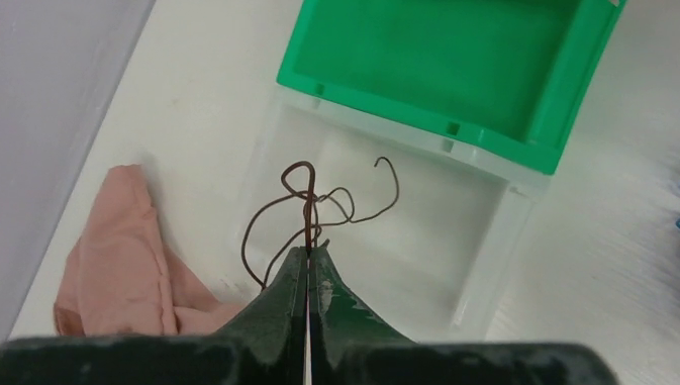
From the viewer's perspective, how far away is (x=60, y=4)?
0.403 meters

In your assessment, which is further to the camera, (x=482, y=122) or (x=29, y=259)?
(x=29, y=259)

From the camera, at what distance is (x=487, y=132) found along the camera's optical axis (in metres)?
0.242

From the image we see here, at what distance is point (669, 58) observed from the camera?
0.906ft

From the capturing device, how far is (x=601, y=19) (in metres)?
0.260

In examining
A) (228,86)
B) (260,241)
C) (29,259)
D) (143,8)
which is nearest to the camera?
(260,241)

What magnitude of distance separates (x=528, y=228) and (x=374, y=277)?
0.116 meters

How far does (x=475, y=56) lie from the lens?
0.320 metres

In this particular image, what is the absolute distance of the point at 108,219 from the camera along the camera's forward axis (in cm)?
40.4

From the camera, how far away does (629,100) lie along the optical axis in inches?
11.13

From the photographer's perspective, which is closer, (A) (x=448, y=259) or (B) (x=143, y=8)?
(A) (x=448, y=259)

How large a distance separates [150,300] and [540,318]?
321 mm

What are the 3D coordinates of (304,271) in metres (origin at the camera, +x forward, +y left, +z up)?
(0.116, 0.010, -0.021)

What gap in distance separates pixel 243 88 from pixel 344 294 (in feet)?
1.118

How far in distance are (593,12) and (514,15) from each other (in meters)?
0.062

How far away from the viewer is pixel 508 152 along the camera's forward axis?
9.89 inches

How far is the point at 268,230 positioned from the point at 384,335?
0.308m

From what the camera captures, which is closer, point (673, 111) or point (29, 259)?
point (673, 111)

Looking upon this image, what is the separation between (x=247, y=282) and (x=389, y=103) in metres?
0.218

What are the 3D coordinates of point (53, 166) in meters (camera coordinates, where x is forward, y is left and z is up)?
(0.481, 0.331, 0.030)

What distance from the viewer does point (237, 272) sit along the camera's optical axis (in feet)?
1.297

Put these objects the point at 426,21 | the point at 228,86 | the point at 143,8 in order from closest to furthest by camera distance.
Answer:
the point at 426,21 → the point at 228,86 → the point at 143,8

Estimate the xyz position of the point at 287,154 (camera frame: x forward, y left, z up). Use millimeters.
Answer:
(326, 40, 29)
